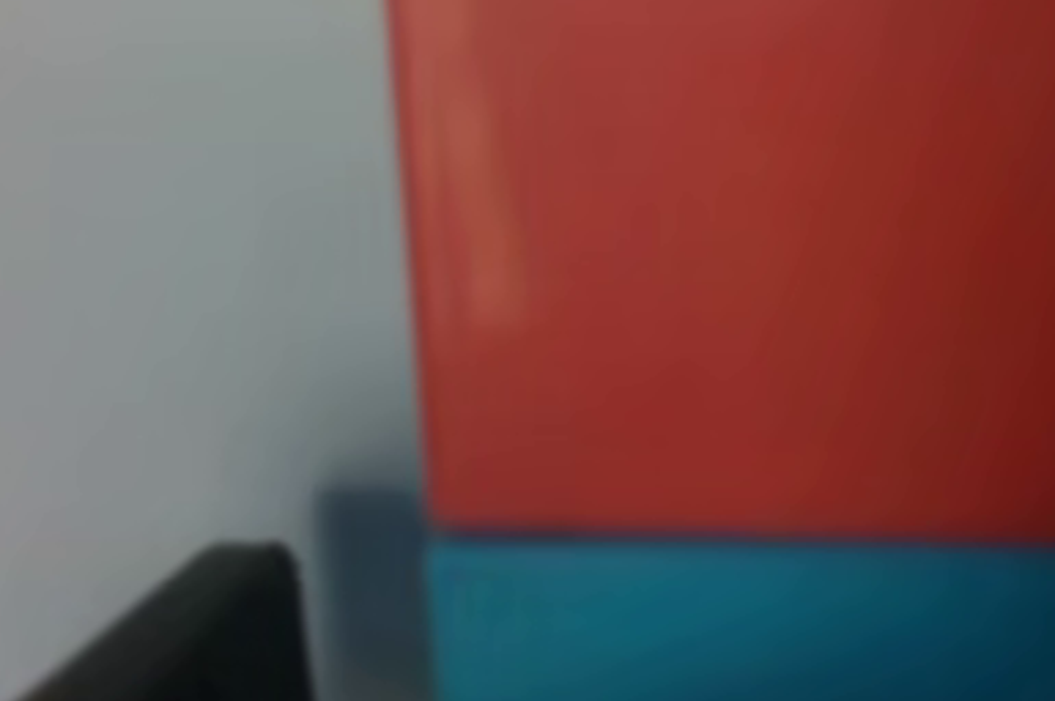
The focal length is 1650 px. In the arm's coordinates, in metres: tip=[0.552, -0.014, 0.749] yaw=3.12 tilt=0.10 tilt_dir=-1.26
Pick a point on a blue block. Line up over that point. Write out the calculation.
Blue block: at (834, 696)
Spot straight below the gripper: (809, 619)
Offset right in the picture ≈ 0.002 m
Offset up in the picture ≈ 0.008 m (measured parallel to the ground, though from here the point appears below the landing spot)
Picture right, in the arm's axes = (cos(yaw), sin(yaw)) = (cos(3.12), sin(3.12)) = (-1.000, 0.022)
Picture up, in the arm's axes = (-sin(yaw), cos(yaw)) = (-0.022, -1.000)
Move = offset right × picture right + offset up × picture up = 0.002 × (-1.000, 0.022) + 0.008 × (-0.022, -1.000) = (-0.002, -0.008) m
Target = tip + move = (0.552, -0.014) + (-0.002, -0.008) = (0.550, -0.022) m
Distance to move = √((-0.002)² + (-0.008)²) = 0.008 m
Lined up to begin with (within 0.02 m)? 0.008 < 0.02, so yes
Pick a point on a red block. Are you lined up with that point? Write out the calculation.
Red block: at (834, 102)
Spot straight below the gripper: (809, 619)
Offset right in the picture ≈ 0.001 m
Offset up in the picture ≈ 0.044 m
Picture right, in the arm's axes = (cos(yaw), sin(yaw)) = (cos(3.12), sin(3.12)) = (-1.000, 0.022)
Picture up, in the arm's axes = (-sin(yaw), cos(yaw)) = (-0.022, -1.000)
Move = offset right × picture right + offset up × picture up = 0.001 × (-1.000, 0.022) + 0.044 × (-0.022, -1.000) = (-0.002, -0.044) m
Target = tip + move = (0.552, -0.014) + (-0.002, -0.044) = (0.550, -0.058) m
Distance to move = √((-0.002)² + (-0.044)²) = 0.044 m
Lined up (within 0.02 m)? 0.044 ≥ 0.02, so no
